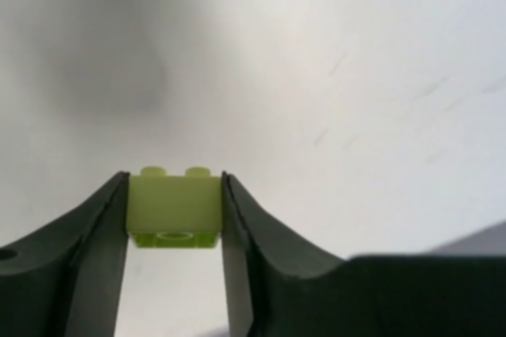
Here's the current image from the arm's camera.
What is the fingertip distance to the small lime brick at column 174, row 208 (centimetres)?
1.7
